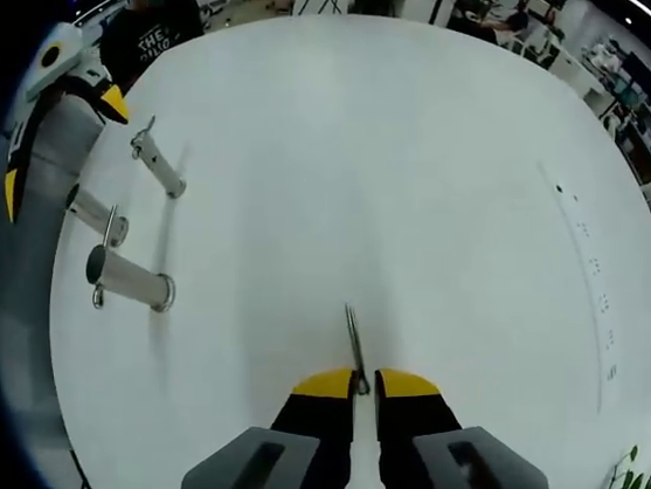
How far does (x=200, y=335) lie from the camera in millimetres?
130

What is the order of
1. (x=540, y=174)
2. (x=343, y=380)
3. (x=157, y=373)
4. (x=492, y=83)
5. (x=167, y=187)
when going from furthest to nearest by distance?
(x=492, y=83), (x=540, y=174), (x=167, y=187), (x=157, y=373), (x=343, y=380)

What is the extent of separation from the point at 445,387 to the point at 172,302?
17.7cm

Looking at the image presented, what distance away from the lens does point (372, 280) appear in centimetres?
14.2

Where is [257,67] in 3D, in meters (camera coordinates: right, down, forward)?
(-0.089, -0.218, 0.244)

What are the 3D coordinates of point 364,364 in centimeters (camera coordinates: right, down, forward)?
(2.0, 6.5, 12.3)

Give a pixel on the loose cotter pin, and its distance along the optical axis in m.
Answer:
(353, 336), 0.130 m

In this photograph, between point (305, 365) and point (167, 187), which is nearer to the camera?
point (305, 365)

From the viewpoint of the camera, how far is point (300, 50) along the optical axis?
0.261 m

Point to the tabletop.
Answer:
(431, 150)

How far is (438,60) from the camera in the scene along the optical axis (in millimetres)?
267

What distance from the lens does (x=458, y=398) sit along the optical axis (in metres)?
0.112

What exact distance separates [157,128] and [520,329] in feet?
1.251

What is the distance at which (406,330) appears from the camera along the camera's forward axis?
5.14 inches

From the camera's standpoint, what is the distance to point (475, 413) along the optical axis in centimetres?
10.7

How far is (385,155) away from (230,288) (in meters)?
0.144

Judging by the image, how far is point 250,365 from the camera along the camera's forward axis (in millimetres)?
124

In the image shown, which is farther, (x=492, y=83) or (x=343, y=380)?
(x=492, y=83)

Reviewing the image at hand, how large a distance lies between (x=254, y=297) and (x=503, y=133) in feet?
0.940
